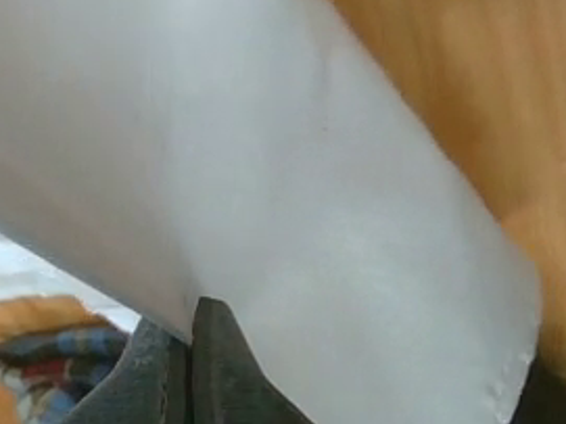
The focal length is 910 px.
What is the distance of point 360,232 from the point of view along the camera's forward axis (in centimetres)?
19.7

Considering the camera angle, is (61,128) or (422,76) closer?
(61,128)

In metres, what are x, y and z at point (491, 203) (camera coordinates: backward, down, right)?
(-0.229, -0.002, 0.051)

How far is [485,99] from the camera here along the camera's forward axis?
206 mm

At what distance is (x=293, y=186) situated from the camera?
7.51 inches

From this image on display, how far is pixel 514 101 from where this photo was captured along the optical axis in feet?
0.67

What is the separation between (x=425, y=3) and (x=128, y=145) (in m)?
0.07

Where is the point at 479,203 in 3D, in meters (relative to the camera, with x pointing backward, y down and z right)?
(-0.216, -0.002, 0.045)

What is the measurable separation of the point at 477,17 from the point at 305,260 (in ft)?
0.20

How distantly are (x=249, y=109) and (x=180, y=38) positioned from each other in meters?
0.02

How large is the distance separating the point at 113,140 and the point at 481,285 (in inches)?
3.61

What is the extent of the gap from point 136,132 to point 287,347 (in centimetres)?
5.4

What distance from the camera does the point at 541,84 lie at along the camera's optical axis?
0.657 feet

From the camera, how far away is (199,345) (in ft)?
0.37

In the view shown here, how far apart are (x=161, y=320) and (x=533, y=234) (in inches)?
5.39

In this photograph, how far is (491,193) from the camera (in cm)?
22.7

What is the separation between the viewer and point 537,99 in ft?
0.67

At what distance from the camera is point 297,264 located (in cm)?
19.2

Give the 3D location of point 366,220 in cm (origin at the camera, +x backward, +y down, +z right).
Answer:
(-19.8, 0.2, 1.7)
